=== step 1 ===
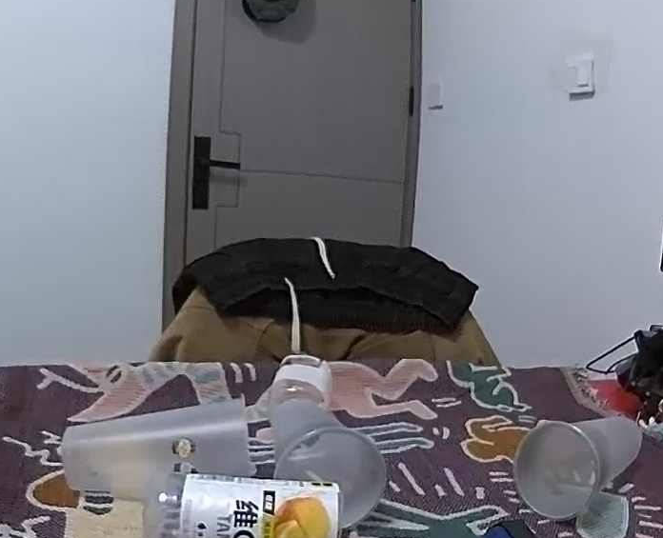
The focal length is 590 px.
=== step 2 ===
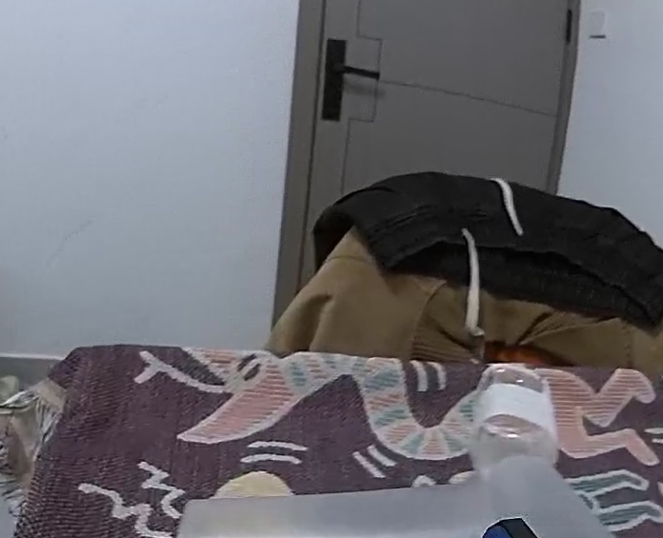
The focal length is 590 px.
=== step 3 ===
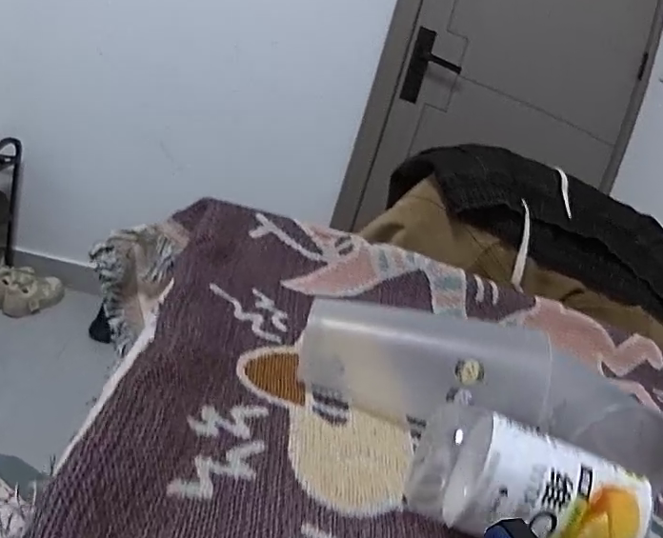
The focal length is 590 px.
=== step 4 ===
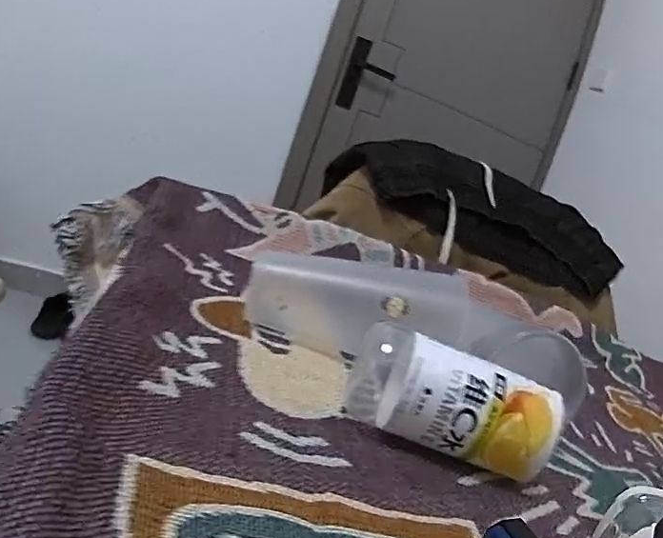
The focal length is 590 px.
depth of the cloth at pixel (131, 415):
26.4 cm.
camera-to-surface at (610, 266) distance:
89.3 cm.
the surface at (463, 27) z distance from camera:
180.3 cm.
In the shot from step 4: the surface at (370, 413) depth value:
33.1 cm.
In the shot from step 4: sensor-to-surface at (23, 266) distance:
182.0 cm.
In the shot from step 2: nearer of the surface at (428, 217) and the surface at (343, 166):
The surface at (428, 217).
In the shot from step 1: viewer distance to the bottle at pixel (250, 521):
34.4 cm.
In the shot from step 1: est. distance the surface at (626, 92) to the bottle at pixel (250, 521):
127.2 cm.
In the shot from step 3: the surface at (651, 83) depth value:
173.6 cm.
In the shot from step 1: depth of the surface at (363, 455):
42.2 cm.
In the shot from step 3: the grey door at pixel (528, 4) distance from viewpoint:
165.1 cm.
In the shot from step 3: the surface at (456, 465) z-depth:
26.5 cm.
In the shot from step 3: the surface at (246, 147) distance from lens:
178.1 cm.
